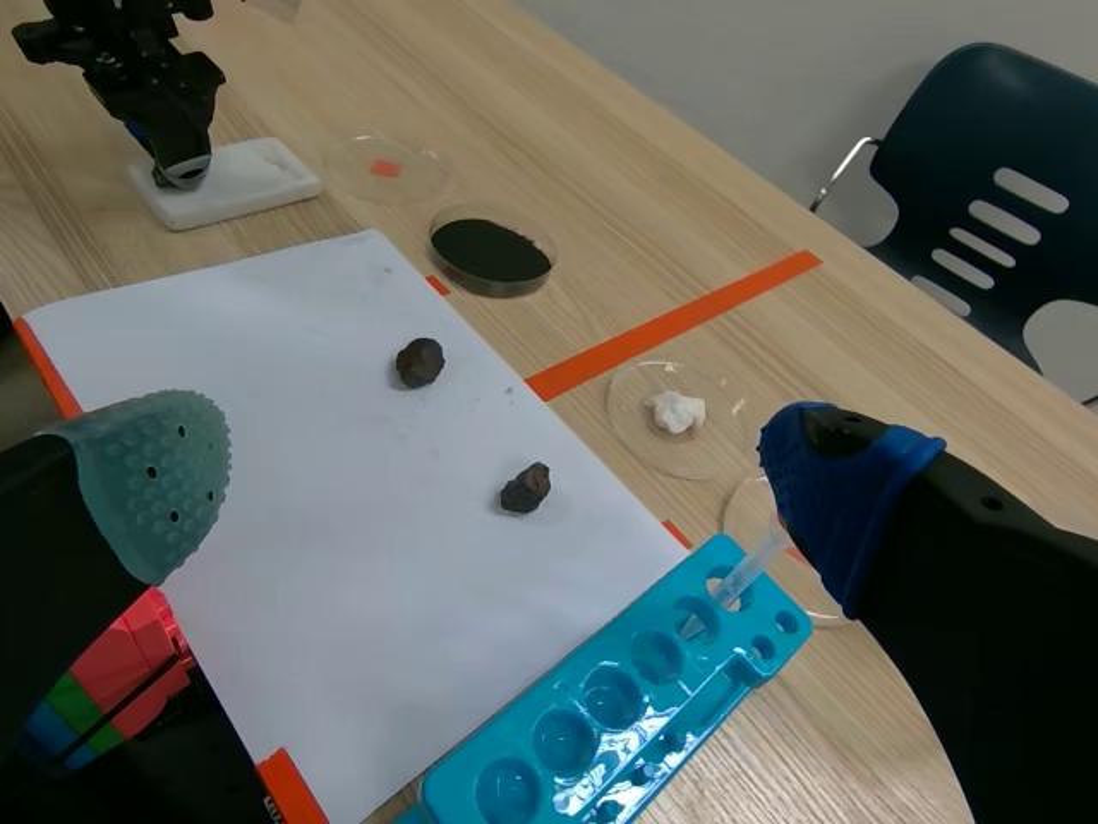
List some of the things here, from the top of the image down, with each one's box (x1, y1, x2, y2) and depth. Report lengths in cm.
black chair: [810, 45, 1098, 371], 98.4 cm
clear petri dish: [326, 132, 449, 204], 49.9 cm
white rectangular block: [127, 137, 323, 232], 44.3 cm
petri dish with black powder: [431, 203, 556, 297], 46.0 cm
white paper sheet: [27, 232, 683, 824], 31.3 cm
dark brown rock: [396, 338, 444, 390], 36.0 cm
clear petri dish: [607, 359, 757, 481], 39.8 cm
white cotton ball: [645, 390, 707, 434], 39.1 cm
dark brown rock: [499, 464, 551, 513], 32.5 cm
clear petri dish: [724, 476, 853, 628], 37.2 cm
clear plastic pipette: [679, 527, 787, 640], 24.2 cm
blue tube rack: [398, 536, 811, 824], 20.7 cm

